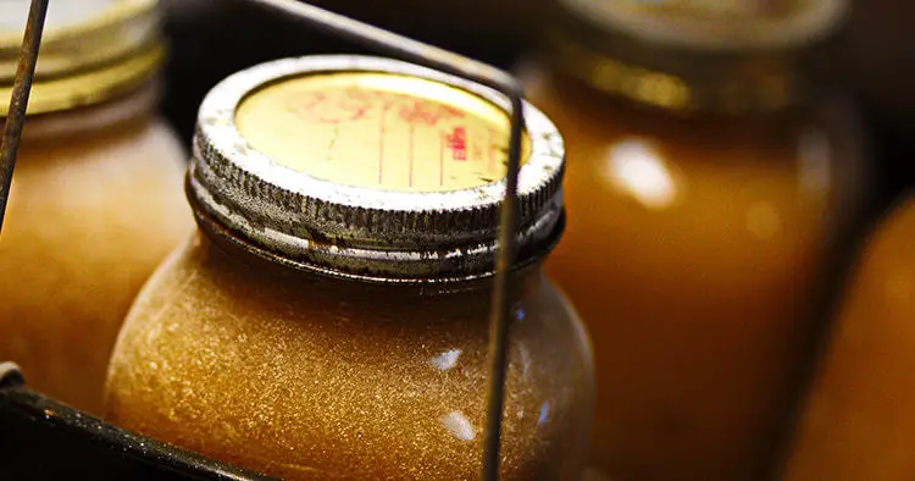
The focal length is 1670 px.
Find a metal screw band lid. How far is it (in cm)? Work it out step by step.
Location: (349, 195)
Edges: (195, 148), (561, 203)
Size in pixels = sqrt((561 - 195)^2 + (203 - 148)^2) = 370 px
Real size ≈ 7.0 cm
Distance = focal length * real size / size in pixels = 1670 * 7.0 / 370 = 31.6 cm
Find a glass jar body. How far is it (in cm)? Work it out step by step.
Location: (344, 375)
Edges: (117, 349), (589, 401)
Size in pixels = sqrt((589 - 117)^2 + (401 - 349)^2) = 475 px
Real size ≈ 9.2 cm
Distance = focal length * real size / size in pixels = 1670 * 9.2 / 475 = 32.3 cm
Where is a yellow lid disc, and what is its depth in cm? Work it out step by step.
Location: (380, 131)
Edges: (236, 116), (528, 148)
Size in pixels = sqrt((528 - 236)^2 + (148 - 116)^2) = 294 px
Real size ≈ 6.0 cm
Distance = focal length * real size / size in pixels = 1670 * 6.0 / 294 = 34.1 cm
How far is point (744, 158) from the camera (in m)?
0.49
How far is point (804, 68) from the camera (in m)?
0.49
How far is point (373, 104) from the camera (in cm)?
35.6
